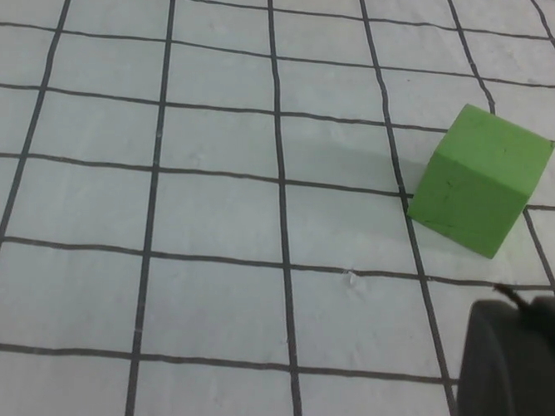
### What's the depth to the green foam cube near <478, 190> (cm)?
25.6

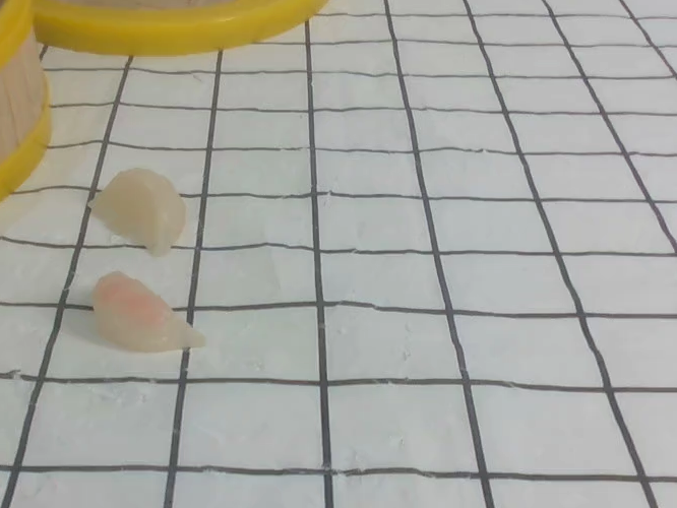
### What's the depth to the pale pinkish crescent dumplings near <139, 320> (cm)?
31.4

